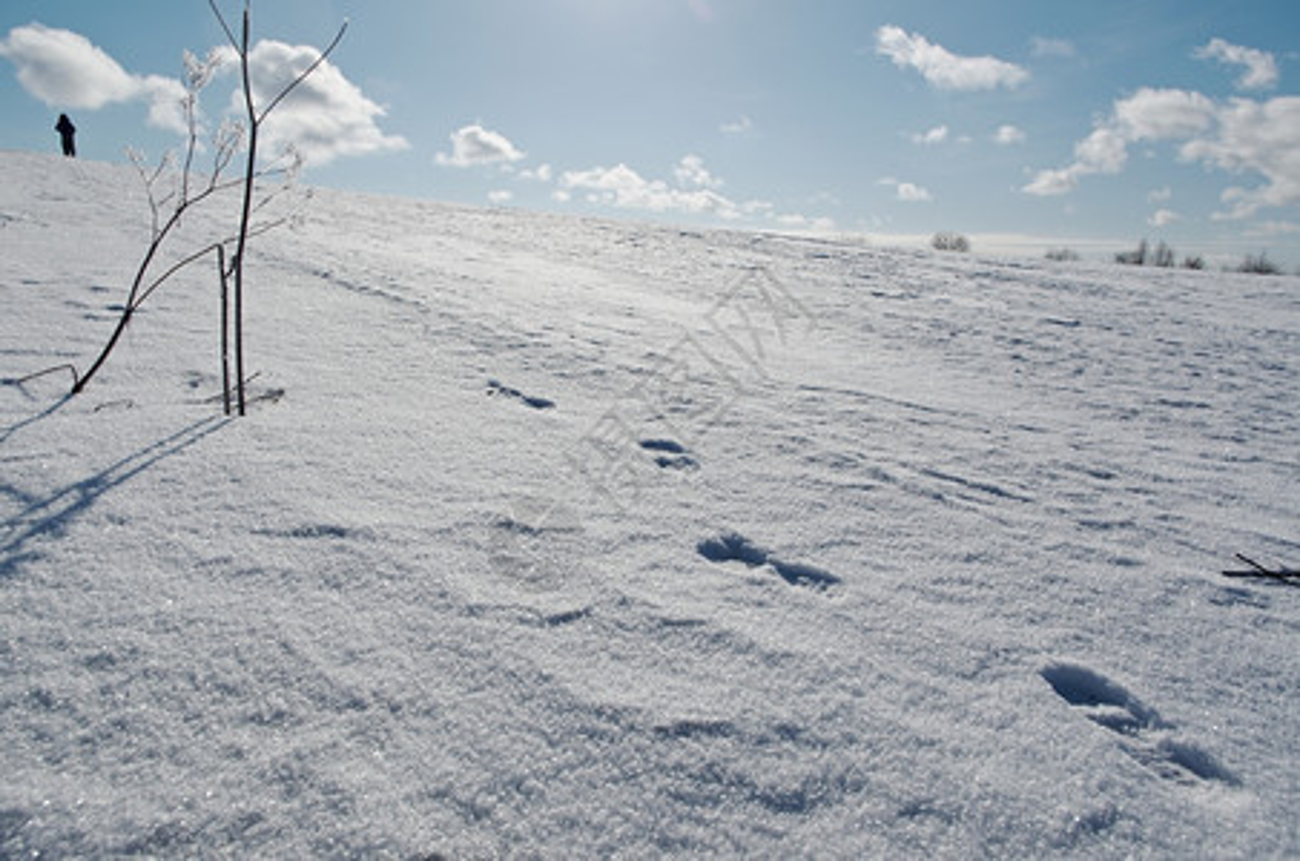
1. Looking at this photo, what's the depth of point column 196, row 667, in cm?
90.1 cm
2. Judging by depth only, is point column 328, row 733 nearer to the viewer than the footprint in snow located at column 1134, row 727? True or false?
True
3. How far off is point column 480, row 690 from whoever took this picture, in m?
0.917 m
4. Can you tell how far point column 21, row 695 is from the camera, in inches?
33.2 in
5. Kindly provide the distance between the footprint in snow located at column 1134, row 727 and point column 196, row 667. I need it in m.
1.164 m
